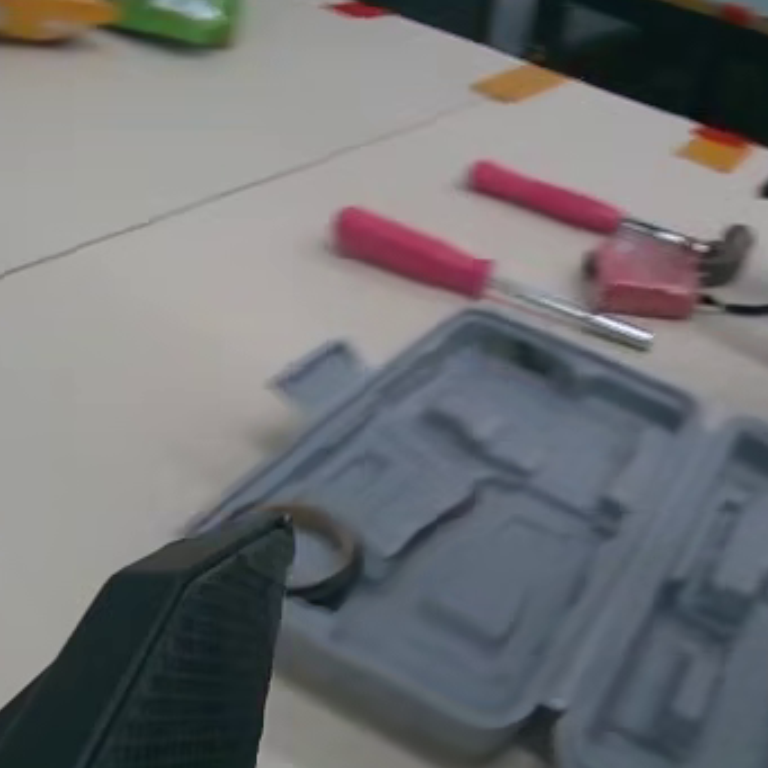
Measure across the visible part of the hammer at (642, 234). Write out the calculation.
Physical span ≈ 16.4 cm
Endpoints: (479, 193), (743, 260)
Apparent span = √((743 - 479)² + (260 - 193)²) = 272 px
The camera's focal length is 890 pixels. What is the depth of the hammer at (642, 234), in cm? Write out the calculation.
Depth = focal length × physical span / apparent span = 890 × 16.4 / 272 = 53.7 cm
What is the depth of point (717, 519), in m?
0.328
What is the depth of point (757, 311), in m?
0.488
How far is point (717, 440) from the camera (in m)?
0.359
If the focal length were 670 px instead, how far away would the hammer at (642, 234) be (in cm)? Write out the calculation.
Depth = focal length × physical span / apparent span = 670 × 16.4 / 272 = 40.4 cm
